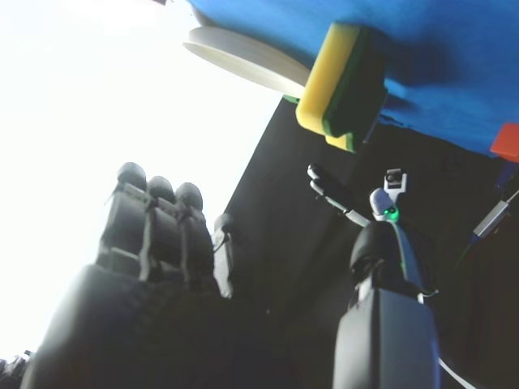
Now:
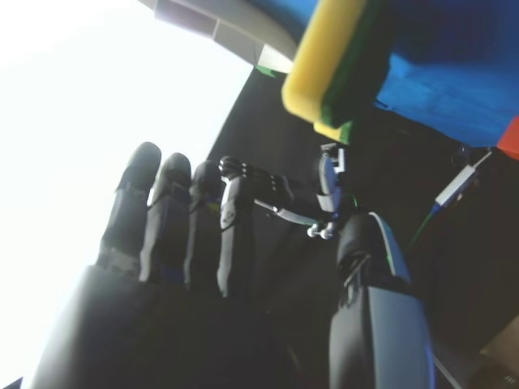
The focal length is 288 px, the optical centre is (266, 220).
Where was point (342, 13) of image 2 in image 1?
[336, 53]
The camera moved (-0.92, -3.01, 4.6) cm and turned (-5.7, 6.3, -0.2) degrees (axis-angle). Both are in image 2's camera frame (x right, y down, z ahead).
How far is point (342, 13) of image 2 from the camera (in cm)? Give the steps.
In image 1: (336, 53)
Lens distortion: too large to triangulate
Depth by eye ≈ 13.2 cm
